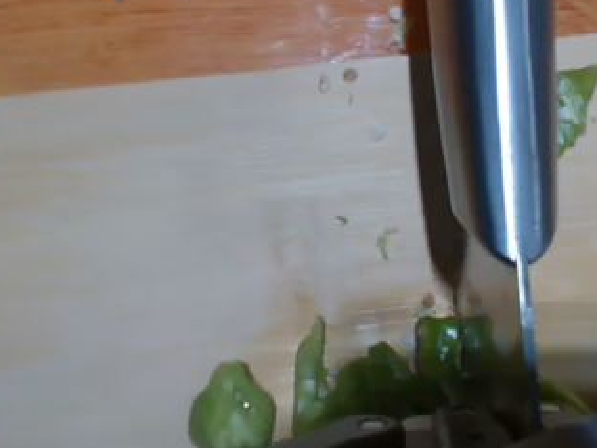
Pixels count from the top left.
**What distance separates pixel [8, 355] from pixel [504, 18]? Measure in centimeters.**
Approximately 16.2cm

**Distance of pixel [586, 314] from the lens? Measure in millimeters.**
Approximately 231mm

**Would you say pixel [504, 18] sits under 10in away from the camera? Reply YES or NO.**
YES

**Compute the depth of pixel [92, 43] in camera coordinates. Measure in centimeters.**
Approximately 26.2cm

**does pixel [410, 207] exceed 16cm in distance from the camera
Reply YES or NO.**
YES

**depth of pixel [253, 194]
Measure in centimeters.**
Approximately 23.9cm

